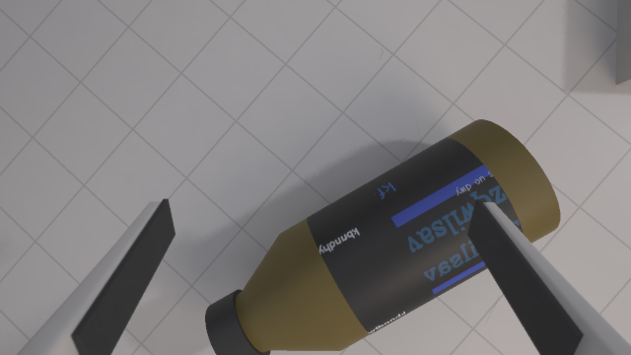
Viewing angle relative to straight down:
5°
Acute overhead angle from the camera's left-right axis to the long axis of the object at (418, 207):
30°
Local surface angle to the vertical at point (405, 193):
52°
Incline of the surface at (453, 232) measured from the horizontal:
5°
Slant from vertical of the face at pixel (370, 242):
73°
